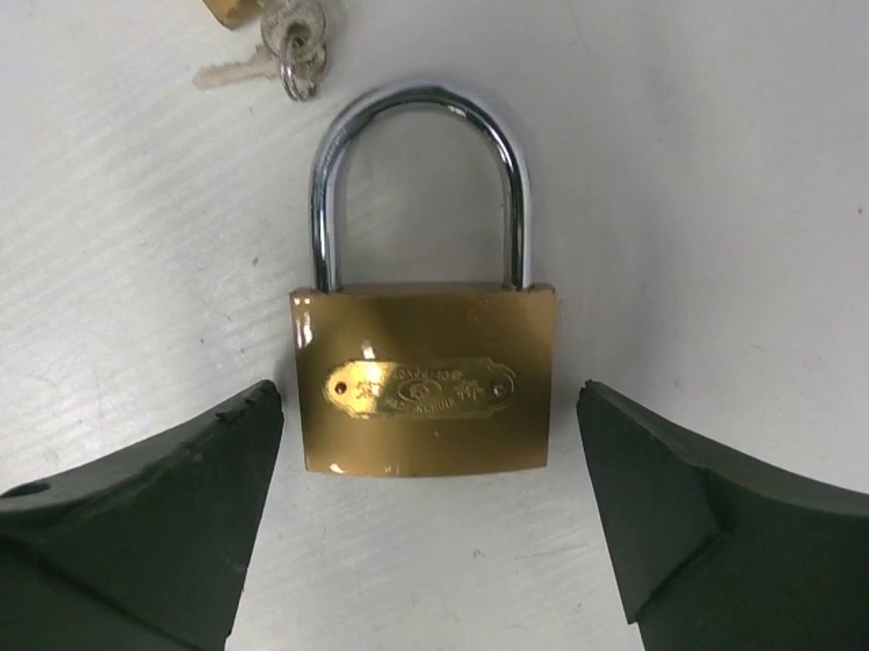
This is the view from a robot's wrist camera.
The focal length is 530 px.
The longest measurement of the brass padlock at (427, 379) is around 9.9 centimetres.
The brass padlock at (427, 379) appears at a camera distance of 13.2 centimetres.
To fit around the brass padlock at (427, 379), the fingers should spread 5.6 centimetres.
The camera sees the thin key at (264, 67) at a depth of 12.7 centimetres.
